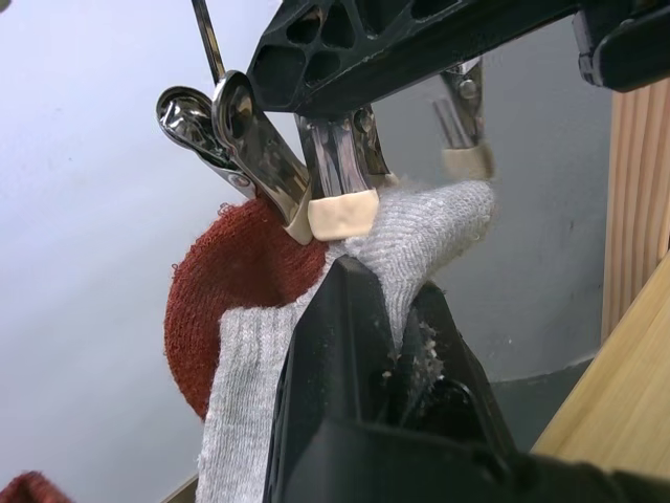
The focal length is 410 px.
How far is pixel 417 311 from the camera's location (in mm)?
75

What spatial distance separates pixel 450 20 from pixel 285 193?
0.054 meters

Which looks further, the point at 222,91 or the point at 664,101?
the point at 664,101

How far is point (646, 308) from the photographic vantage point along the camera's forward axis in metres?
0.284

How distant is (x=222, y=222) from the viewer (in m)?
0.109

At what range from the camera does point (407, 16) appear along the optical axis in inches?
2.72

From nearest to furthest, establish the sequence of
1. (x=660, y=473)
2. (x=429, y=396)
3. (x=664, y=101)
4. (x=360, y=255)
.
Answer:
(x=429, y=396), (x=360, y=255), (x=660, y=473), (x=664, y=101)

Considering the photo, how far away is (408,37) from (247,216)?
59 millimetres

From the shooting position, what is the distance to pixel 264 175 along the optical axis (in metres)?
0.099

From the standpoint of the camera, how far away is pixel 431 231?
8.2 cm

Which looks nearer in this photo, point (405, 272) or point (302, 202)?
point (405, 272)

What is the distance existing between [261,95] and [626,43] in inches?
2.69

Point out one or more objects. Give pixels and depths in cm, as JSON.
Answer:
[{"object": "small metal clip", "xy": [333, 169], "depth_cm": 10.2}, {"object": "light grey knit sock", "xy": [414, 236], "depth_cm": 8.2}]

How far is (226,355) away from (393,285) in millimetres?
45

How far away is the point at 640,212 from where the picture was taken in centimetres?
36.8

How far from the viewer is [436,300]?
0.258 feet

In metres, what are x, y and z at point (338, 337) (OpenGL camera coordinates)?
(0.001, -0.013, -0.063)

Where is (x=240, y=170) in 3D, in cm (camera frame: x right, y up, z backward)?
(-2.3, 1.9, -9.9)
